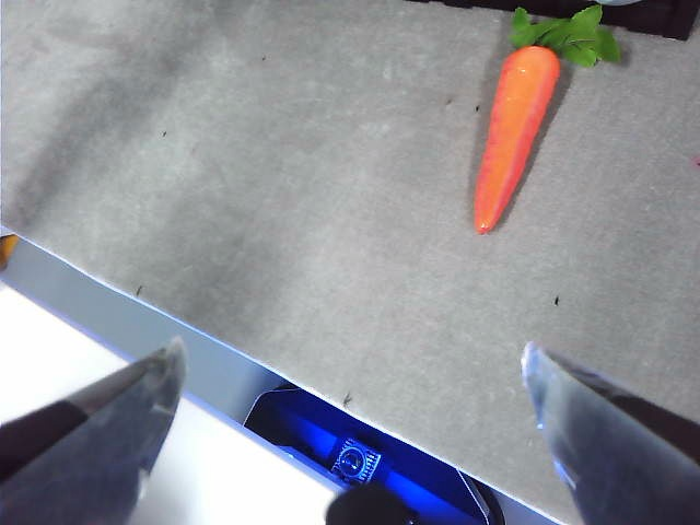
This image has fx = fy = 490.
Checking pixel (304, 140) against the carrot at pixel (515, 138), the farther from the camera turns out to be pixel (304, 140).
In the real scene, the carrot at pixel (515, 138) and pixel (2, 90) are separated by 23.4 inches, point to point.
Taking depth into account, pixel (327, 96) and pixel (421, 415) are 11.1 inches apart.
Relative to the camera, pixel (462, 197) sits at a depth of 14.9 inches.
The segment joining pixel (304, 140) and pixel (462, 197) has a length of 5.9 inches.
